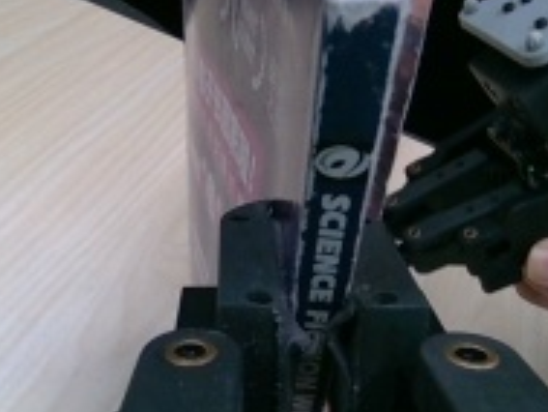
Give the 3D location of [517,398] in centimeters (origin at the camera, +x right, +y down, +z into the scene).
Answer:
(2.5, 2.0, 6.6)

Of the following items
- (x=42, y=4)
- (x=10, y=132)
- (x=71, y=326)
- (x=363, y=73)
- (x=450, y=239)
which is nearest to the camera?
(x=363, y=73)

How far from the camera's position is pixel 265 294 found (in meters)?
0.084

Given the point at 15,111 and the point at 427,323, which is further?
the point at 15,111

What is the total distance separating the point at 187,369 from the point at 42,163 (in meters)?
0.391

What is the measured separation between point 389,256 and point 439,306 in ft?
1.082

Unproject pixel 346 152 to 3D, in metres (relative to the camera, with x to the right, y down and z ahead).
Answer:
(0.008, -0.006, 0.071)

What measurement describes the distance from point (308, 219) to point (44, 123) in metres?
0.424

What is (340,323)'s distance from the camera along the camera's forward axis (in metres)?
0.084

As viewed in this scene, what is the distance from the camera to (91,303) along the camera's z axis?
359 mm

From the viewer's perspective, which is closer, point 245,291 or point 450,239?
point 245,291

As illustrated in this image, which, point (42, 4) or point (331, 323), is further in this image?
point (42, 4)

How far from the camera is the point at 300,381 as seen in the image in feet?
0.287

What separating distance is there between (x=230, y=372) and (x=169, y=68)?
49.3cm

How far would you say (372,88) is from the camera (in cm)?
6.7

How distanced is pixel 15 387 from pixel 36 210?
12.6 centimetres

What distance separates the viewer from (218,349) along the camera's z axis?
0.244 feet

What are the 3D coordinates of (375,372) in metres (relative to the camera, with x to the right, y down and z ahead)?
(0.013, 0.022, 0.081)

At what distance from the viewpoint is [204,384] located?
6.8 cm

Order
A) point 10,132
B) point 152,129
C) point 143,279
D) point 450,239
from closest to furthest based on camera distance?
1. point 450,239
2. point 143,279
3. point 10,132
4. point 152,129

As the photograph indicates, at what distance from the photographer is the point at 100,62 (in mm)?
524

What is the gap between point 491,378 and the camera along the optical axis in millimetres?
70

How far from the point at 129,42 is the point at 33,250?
24.8 cm
